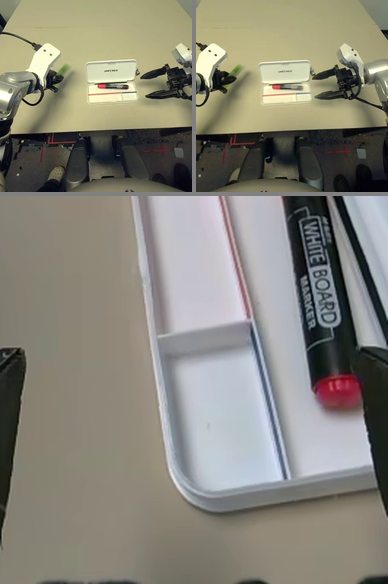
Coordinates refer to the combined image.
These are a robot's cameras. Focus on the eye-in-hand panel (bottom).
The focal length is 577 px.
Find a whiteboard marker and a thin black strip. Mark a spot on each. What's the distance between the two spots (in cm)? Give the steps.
Whiteboard marker: pixel (317, 271), depth ≈ 21.4 cm
Thin black strip: pixel (350, 227), depth ≈ 23.3 cm
Gap in the image plane ≈ 2.8 cm
Depth gap = 23.3 - 21.4 = 1.9 cm
Distance = √(gap in the image plane² + depth gap²) = √(2.8² + 1.9²) = 3.4 cm
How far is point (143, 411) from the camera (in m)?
0.21
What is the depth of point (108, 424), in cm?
21.5
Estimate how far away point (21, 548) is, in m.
0.20
